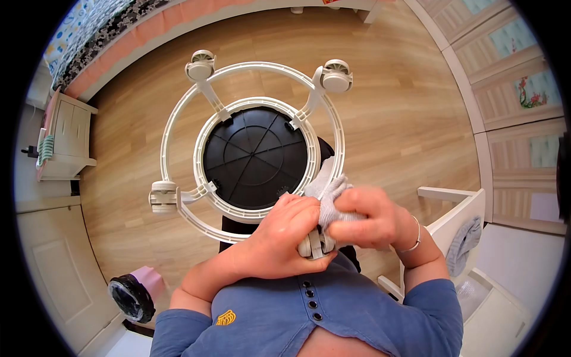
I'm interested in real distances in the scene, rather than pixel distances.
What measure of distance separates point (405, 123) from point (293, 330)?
112.4 centimetres

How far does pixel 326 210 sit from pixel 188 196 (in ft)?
0.776

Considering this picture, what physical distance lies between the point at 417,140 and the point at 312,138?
92.1 centimetres

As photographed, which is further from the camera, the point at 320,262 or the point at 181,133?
the point at 181,133

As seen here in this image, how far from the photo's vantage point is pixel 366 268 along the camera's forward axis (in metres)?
0.948

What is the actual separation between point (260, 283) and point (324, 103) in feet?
0.889

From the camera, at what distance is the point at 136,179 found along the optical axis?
2.385ft

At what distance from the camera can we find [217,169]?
1.080 ft

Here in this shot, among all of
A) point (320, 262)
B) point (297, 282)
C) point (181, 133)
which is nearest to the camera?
point (320, 262)

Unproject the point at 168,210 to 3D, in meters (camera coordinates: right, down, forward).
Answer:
(-0.148, 0.036, 0.176)

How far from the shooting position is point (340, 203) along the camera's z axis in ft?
0.562

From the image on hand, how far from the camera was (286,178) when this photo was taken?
0.333m

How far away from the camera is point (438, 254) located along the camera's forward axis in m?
0.233

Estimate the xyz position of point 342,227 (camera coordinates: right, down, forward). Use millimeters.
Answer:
(42, 42, 152)

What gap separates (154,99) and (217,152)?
2.908 ft

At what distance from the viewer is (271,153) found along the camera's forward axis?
33.4cm

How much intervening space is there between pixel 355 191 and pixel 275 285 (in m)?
0.153

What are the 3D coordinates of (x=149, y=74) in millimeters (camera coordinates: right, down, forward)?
(-1053, -767, 840)

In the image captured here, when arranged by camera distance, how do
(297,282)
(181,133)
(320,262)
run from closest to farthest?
(320,262), (297,282), (181,133)

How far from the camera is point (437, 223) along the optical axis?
0.436 m

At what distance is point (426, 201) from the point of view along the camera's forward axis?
0.955 metres

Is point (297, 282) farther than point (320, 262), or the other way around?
point (297, 282)
